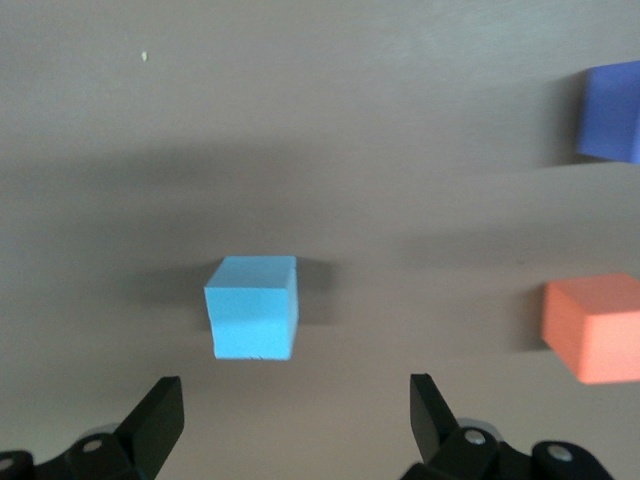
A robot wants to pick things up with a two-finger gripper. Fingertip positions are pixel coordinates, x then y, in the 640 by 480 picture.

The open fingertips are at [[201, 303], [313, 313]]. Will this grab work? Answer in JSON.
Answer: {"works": true}

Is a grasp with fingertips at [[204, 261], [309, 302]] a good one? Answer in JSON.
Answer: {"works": true}

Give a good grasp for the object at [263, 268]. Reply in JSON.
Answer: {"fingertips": [[208, 319], [307, 277]]}

